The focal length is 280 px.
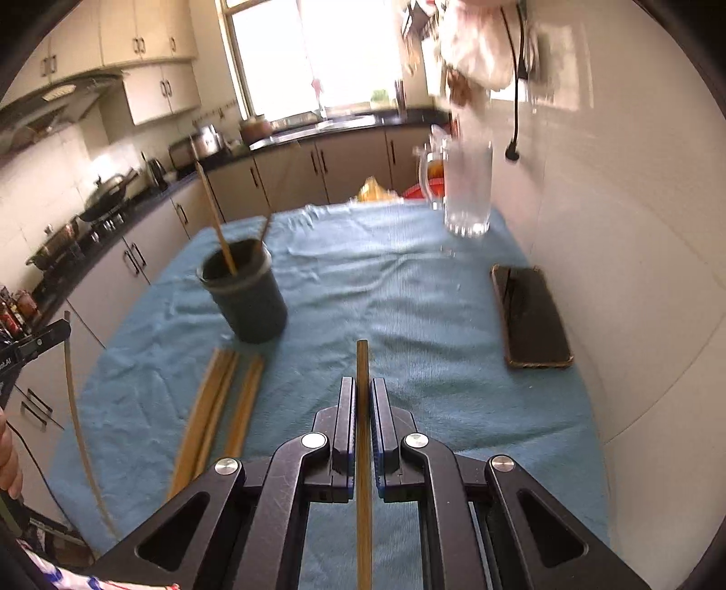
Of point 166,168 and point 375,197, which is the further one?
point 166,168

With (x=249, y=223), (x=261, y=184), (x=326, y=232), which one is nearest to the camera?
(x=326, y=232)

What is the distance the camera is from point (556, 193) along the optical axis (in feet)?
1.269

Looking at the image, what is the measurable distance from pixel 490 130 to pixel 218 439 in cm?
95.5

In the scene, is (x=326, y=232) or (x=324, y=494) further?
(x=326, y=232)

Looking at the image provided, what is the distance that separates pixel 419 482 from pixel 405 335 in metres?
0.240

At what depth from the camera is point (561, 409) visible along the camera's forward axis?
0.650 ft

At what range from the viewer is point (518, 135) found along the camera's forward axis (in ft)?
1.553

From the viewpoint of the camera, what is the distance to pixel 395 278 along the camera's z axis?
0.368 meters

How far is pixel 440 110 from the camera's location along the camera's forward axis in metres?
1.233

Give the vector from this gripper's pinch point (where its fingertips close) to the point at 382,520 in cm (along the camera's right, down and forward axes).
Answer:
(1.7, 11.9, 3.8)

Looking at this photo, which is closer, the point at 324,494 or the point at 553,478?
the point at 324,494

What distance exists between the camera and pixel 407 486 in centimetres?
6.1

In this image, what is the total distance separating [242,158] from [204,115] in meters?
0.869

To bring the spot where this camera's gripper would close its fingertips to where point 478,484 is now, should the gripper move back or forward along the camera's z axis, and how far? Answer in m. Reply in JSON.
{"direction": "back", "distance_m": 0.072}

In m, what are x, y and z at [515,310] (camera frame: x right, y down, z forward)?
(0.181, -0.003, 0.286)

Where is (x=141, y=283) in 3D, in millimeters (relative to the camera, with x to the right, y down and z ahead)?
(-992, -136, 986)

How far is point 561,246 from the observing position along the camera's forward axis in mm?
408

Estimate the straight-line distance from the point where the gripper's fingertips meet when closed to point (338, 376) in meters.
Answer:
0.147

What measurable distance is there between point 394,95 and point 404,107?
15.4 cm

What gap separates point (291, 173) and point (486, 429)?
61.10 inches

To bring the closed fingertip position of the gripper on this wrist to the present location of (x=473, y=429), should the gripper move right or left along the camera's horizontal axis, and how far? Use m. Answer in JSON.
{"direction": "right", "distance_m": 0.098}

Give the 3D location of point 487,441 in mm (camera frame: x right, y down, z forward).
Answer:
(108, 108, 199)

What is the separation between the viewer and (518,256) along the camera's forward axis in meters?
0.368

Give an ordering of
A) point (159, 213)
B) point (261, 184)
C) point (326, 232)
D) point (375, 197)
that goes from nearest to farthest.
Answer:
point (326, 232) → point (375, 197) → point (159, 213) → point (261, 184)

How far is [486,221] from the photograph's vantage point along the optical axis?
41.7cm

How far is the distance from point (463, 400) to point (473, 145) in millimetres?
367
